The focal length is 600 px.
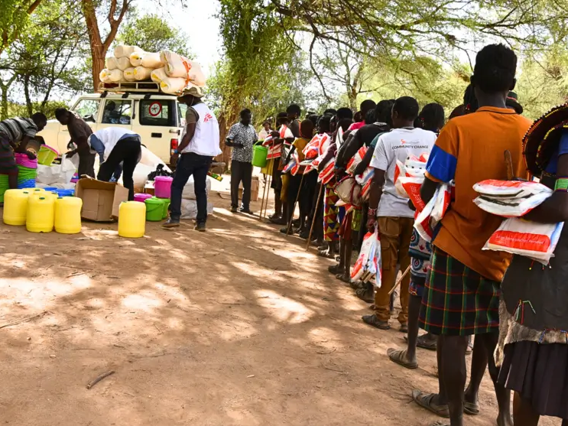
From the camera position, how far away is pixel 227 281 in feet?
18.3

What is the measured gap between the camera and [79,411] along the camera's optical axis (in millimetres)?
2884

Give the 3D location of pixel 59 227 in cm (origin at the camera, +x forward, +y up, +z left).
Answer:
(691, -17, 264)

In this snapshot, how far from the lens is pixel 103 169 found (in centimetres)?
845

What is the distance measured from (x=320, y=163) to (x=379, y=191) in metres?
2.85

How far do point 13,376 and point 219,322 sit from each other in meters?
1.58

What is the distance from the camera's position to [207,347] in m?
3.89

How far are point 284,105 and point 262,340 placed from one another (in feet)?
79.5

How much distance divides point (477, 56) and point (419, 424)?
1.89 m

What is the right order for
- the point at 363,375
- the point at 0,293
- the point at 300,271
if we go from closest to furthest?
the point at 363,375 → the point at 0,293 → the point at 300,271

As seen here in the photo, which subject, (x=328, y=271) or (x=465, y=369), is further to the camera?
(x=328, y=271)

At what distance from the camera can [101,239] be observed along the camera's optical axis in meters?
6.83

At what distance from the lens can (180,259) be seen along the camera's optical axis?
244 inches

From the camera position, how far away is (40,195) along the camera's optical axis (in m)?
6.94

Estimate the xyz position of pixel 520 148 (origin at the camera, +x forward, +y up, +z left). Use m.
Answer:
(2.71, 0.29, -1.06)

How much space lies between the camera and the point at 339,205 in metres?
6.06

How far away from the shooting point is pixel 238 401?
3.19 metres

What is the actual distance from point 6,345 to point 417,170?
2.81m

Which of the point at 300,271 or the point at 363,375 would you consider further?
the point at 300,271

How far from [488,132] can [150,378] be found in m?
2.19

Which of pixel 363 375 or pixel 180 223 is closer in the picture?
pixel 363 375

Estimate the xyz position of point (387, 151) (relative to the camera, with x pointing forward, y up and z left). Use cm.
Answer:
(441, 45, -76)

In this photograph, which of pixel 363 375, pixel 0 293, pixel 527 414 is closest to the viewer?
pixel 527 414
